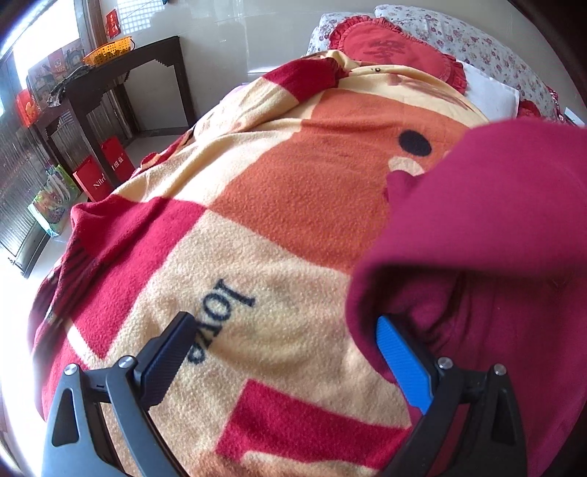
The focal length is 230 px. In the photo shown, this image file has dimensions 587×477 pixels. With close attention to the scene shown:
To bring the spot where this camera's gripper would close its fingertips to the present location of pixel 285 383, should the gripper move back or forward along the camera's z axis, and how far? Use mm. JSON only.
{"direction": "back", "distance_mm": 28}

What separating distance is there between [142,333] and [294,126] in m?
0.221

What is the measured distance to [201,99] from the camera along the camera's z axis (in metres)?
1.245

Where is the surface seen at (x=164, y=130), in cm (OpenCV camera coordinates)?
(-100.2, -101.2, 149.2)

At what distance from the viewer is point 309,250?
0.444 ft

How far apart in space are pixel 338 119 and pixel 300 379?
0.721ft

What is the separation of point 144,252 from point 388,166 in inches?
8.15

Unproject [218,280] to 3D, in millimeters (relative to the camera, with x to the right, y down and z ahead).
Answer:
(-37, 17, 124)

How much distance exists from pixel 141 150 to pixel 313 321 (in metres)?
1.913

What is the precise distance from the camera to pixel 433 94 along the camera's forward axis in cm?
20.8

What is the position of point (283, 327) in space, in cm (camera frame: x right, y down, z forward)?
(0.0, 4.1, 11.5)

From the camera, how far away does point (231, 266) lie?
0.128 meters

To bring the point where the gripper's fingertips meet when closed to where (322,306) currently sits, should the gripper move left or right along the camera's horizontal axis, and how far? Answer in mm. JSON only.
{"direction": "right", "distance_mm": 22}

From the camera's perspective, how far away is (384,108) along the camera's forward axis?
19.5cm

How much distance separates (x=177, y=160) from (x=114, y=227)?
0.292ft

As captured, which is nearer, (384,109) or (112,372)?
(112,372)

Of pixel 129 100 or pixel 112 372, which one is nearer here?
pixel 112 372

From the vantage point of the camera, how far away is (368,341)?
105 mm

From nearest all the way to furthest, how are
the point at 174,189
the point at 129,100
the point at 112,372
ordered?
the point at 112,372 → the point at 174,189 → the point at 129,100

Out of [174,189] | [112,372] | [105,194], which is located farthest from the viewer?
[105,194]

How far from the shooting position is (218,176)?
0.166 m

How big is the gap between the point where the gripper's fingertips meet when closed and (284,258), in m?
0.030

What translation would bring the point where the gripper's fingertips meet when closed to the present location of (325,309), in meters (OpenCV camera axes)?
(0.023, -0.002, -0.010)

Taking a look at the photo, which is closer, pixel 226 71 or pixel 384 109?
pixel 384 109

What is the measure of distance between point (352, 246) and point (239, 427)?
126 mm

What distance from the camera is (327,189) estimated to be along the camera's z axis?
0.156 metres

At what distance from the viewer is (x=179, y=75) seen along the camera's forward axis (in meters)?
1.050
